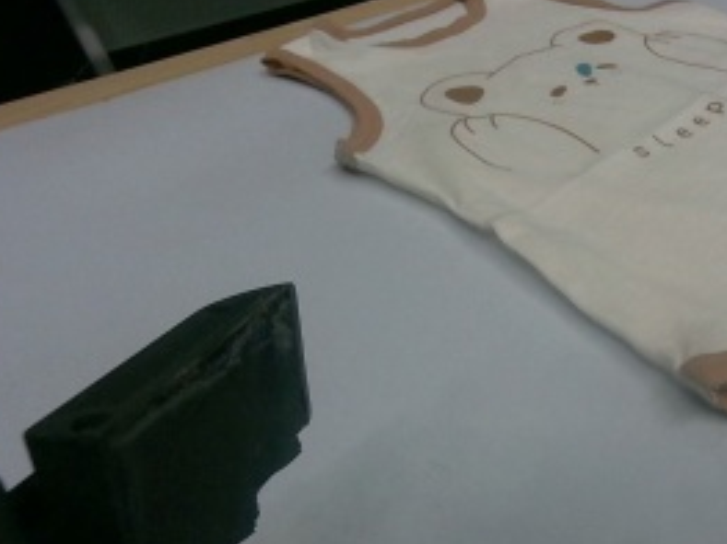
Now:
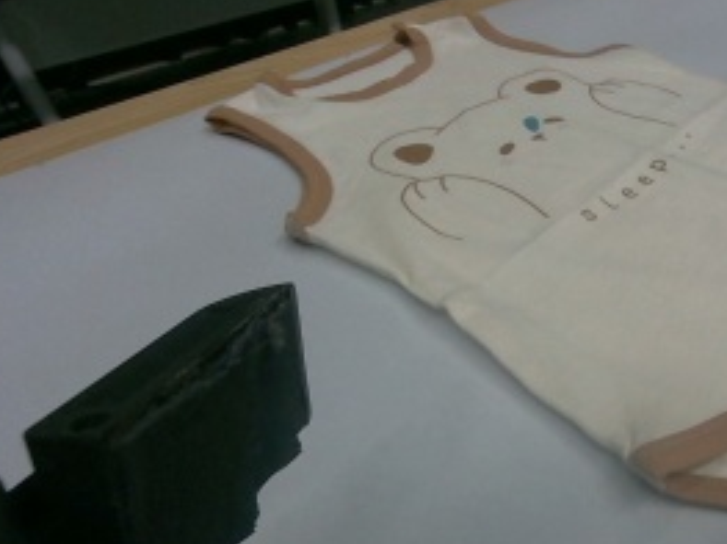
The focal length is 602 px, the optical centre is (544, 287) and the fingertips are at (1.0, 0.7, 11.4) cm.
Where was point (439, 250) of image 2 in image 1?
[487, 178]
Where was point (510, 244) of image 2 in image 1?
[559, 175]
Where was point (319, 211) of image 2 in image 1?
[368, 143]
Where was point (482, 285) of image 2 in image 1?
[530, 211]
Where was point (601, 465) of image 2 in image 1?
[649, 379]
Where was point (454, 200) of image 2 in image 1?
[504, 135]
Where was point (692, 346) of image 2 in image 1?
out of view
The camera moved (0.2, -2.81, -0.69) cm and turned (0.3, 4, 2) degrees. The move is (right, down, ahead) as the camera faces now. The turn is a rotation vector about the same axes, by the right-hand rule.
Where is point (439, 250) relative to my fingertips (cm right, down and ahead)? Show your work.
In image 1: (487, 178)
Lens distortion: small
Corrected for the turn = (487, 178) rotated by (-0.3, -4, -2) degrees = (441, 183)
Shift in y = 183 - 250 = -67 px
Pixels from centre = 183 - 287 = -104 px
Depth = (focal length * move down - pixels from centre * move ahead) / shift = (602 * (-2.81) - (-104) * (-0.69)) / (-67) = (-1691.62 - 71.76) / (-67) = -1763.38 / (-67) = 26.3 cm
Right of the camera = (x - centre x) * depth / focal length = (439 - 544) * 26.3 / 602 = -4.6 cm
Down from the camera = (y - centre y) * depth / focal length = (250 - 287) * 26.3 / 602 = -1.6 cm
From the fingertips = (right, down, depth) - fingertips = (-4.6, -1.6, 26.3) - (1.0, 0.7, 11.4) = (-5.6, -2.3, 14.9) cm
Would the fingertips close on that exact spot? no
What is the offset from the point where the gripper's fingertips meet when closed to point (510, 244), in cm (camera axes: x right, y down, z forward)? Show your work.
In image 1: (559, 175)
Lens distortion: small
Corrected for the turn = (559, 175) rotated by (-0.3, -4, -2) degrees = (513, 178)
Shift in y = 178 - 244 = -66 px
Pixels from centre = 178 - 287 = -109 px
Depth = (focal length * move down - pixels from centre * move ahead) / shift = (602 * (-2.81) - (-109) * (-0.69)) / (-66) = (-1691.62 - 75.21) / (-66) = -1766.83 / (-66) = 26.8 cm
Right of the camera = (x - centre x) * depth / focal length = (510 - 544) * 26.8 / 602 = -1.5 cm
Down from the camera = (y - centre y) * depth / focal length = (244 - 287) * 26.8 / 602 = -1.9 cm
From the fingertips = (right, down, depth) - fingertips = (-1.5, -1.9, 26.8) - (1.0, 0.7, 11.4) = (-2.5, -2.6, 15.4) cm
Would the fingertips close on that exact spot? no
